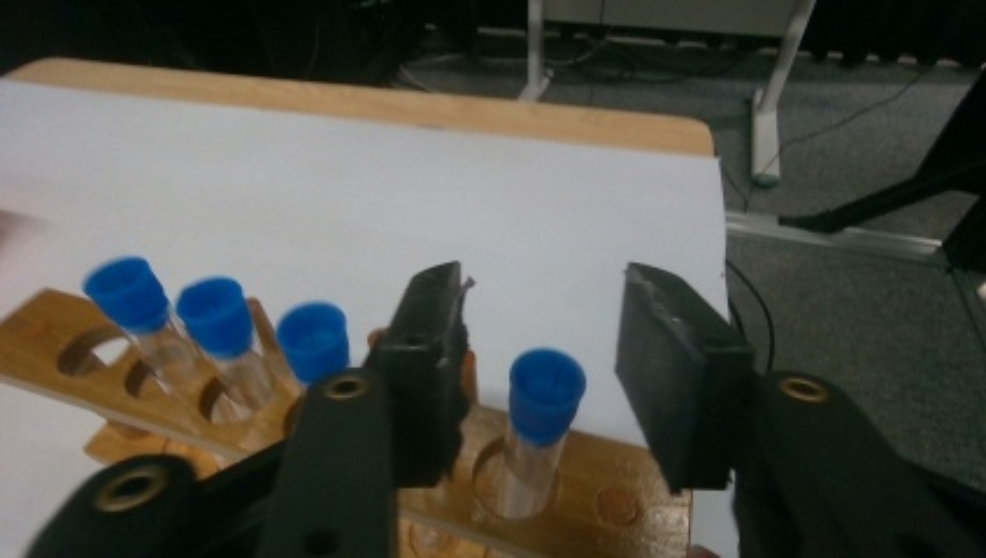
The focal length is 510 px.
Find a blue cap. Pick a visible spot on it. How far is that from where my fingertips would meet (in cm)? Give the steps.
Where the fingertips would meet: at (532, 307), depth: about 11.2 cm
Blue cap: at (124, 289), depth: about 13.3 cm
Forward = object depth - fingertip depth = 13.3 - 11.2 = 2.1 cm
Right of the fingertips: about -10.6 cm
Down from the fingertips: about -0.3 cm
Distance = sqrt(forward^2 + right^2 + down^2) = sqrt(2.1^2 + (-10.6)^2 + (-0.3)^2) = 10.8 cm
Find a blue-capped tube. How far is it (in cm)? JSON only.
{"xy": [529, 496], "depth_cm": 12.5}
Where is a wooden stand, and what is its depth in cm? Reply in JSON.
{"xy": [615, 517], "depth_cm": 12.5}
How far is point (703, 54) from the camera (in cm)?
191.0
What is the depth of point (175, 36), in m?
1.49
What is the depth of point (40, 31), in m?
1.24
